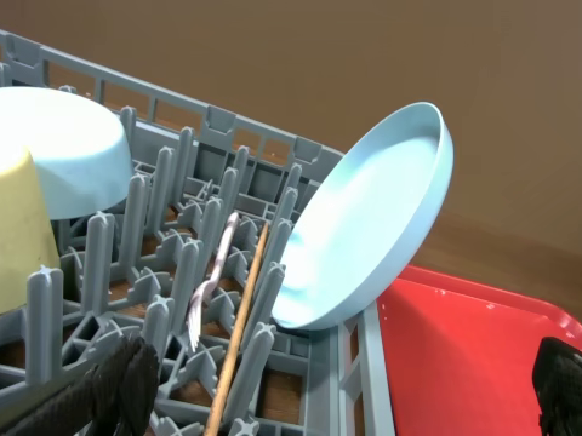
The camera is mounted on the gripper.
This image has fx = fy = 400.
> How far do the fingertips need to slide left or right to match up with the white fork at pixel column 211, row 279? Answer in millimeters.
With respect to the gripper tips, the lateral displacement of the white fork at pixel column 211, row 279 is 97 mm to the left.
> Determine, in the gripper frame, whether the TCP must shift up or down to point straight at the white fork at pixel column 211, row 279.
In the gripper frame, the vertical direction toward the white fork at pixel column 211, row 279 is down.
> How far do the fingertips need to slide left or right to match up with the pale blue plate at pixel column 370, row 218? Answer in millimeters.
With respect to the gripper tips, the lateral displacement of the pale blue plate at pixel column 370, row 218 is 19 mm to the right.
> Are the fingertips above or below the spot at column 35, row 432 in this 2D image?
In the 2D image, the fingertips are above the spot at column 35, row 432.
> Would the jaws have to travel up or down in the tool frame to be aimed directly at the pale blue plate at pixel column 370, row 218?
In the gripper's frame, the vertical direction toward the pale blue plate at pixel column 370, row 218 is down.
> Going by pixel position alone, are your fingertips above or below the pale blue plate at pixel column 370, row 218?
In the shot, the fingertips are below the pale blue plate at pixel column 370, row 218.
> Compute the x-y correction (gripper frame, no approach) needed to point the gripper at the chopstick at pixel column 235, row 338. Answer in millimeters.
The in-plane displacement from the gripper axis to the chopstick at pixel column 235, row 338 amounts to 74 mm to the left and 118 mm down.
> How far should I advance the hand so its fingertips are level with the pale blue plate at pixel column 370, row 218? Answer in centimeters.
The forward offset of the pale blue plate at pixel column 370, row 218 from the gripper's fingertips along the approach axis is 20.6 cm.
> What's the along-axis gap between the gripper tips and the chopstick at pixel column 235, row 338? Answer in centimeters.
The approach-axis offset between the TCP and the chopstick at pixel column 235, row 338 is 13.3 cm.
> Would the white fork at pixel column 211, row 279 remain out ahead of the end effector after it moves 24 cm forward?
Nope.
